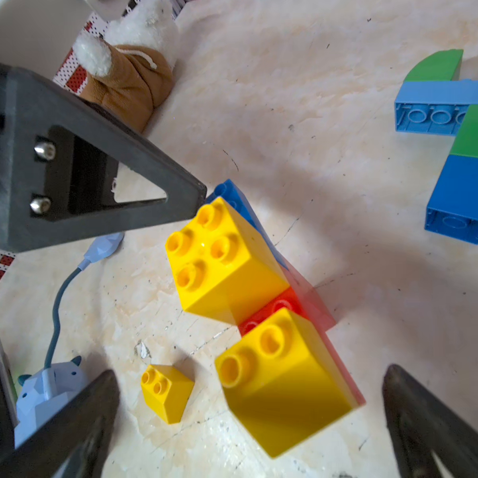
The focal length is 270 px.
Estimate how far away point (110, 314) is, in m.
0.316
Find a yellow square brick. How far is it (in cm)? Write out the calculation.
Pixel: (166, 385)
Opposite edges: (143, 374), (185, 406)
Size in the image = √((185 − 143)² + (406 − 374)²) = 53 px
Actual size ≈ 4.3 cm
Depth = focal length × actual size ÷ size in the image = 270 × 4.3 ÷ 53 = 21.9 cm
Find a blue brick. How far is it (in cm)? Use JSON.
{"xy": [466, 194], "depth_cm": 15.8}
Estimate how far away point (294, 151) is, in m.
0.279
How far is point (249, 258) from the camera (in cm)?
8.5
